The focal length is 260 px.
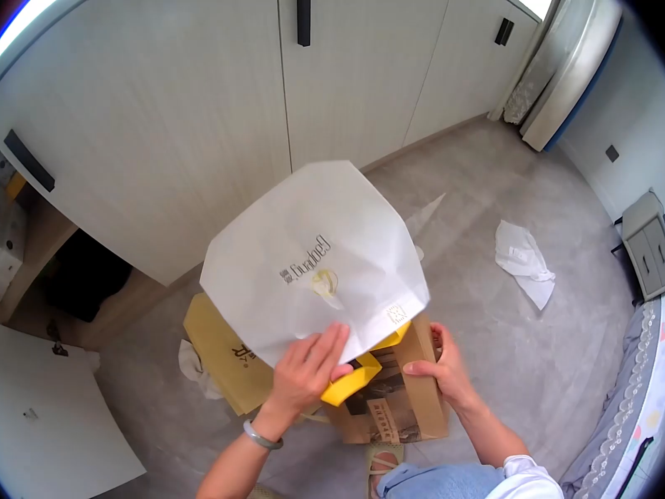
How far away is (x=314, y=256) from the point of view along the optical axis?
1.228 ft

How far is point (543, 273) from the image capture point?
688 mm

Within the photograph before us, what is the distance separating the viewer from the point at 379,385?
1.178ft

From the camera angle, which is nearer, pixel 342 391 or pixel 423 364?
pixel 342 391

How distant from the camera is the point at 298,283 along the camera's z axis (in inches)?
14.20

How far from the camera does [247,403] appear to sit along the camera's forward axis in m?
0.439

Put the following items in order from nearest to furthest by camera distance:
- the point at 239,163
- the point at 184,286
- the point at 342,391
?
the point at 342,391, the point at 239,163, the point at 184,286

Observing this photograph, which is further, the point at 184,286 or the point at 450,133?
the point at 450,133

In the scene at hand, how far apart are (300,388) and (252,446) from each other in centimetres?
12.5

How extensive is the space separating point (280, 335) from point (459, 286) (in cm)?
54.4

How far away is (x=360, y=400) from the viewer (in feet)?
1.228

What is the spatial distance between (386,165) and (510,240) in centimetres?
52.0

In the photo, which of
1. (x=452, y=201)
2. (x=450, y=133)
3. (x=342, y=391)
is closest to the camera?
(x=342, y=391)

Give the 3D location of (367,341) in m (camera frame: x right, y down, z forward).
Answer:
(0.043, 0.111, 0.295)

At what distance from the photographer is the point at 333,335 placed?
0.312 meters

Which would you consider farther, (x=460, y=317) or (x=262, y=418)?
(x=460, y=317)

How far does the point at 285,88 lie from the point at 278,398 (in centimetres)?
46.4

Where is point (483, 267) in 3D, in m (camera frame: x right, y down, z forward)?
(0.469, 0.051, 0.694)

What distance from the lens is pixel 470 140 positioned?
95.0 cm

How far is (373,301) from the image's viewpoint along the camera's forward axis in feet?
0.998

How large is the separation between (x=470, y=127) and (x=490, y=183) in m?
0.357

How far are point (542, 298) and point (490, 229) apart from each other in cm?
30.4

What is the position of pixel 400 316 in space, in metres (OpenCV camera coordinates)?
(0.081, 0.079, 0.290)
